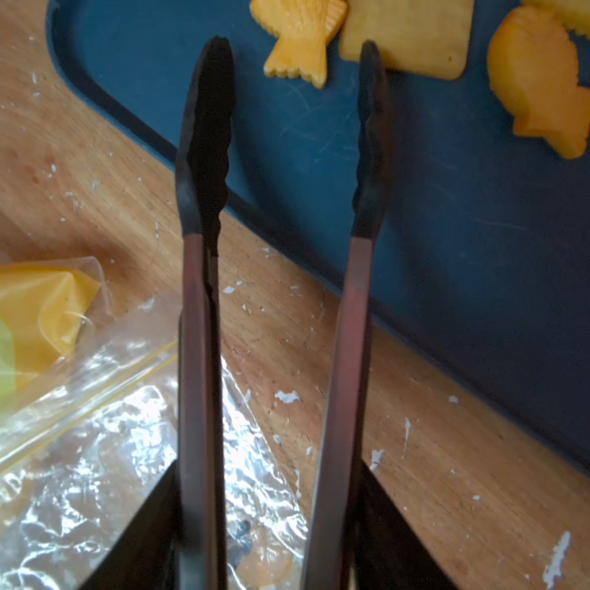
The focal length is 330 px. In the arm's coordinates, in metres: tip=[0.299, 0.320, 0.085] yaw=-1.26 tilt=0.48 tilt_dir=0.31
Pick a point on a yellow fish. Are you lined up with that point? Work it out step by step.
Yellow fish: at (301, 38)
Where the gripper would land: (270, 400)
Gap right in the image ≈ 0.013 m
Gap up in the image ≈ 0.154 m
Image right, in the arm's axes = (cos(yaw), sin(yaw)) = (cos(-1.26), sin(-1.26)) = (0.306, -0.952)
Image up, in the arm's axes = (-sin(yaw), cos(yaw)) = (0.952, 0.306)
Move = gap right × image right + gap up × image up = 0.013 × (0.306, -0.952) + 0.154 × (0.952, 0.306) = (0.151, 0.035) m
Goal = tip + move = (0.299, 0.320) + (0.151, 0.035) = (0.450, 0.355) m
Length of the move = √(0.151² + 0.035²) = 0.155 m
Lined up (within 0.02 m)? 0.155 ≥ 0.02, so no
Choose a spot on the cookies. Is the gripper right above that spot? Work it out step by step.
Cookies: at (546, 76)
Where the gripper would land: (270, 400)
Gap right in the image ≈ 0.117 m
Gap up in the image ≈ 0.137 m
Image right, in the arm's axes = (cos(yaw), sin(yaw)) = (cos(-1.26), sin(-1.26)) = (0.306, -0.952)
Image up, in the arm's axes = (-sin(yaw), cos(yaw)) = (0.952, 0.306)
Move = gap right × image right + gap up × image up = 0.117 × (0.306, -0.952) + 0.137 × (0.952, 0.306) = (0.166, -0.069) m
Goal = tip + move = (0.299, 0.320) + (0.166, -0.069) = (0.465, 0.251) m
Length of the move = √(0.166² + (-0.069)²) = 0.180 m
Lined up (within 0.02 m)? 0.180 ≥ 0.02, so no
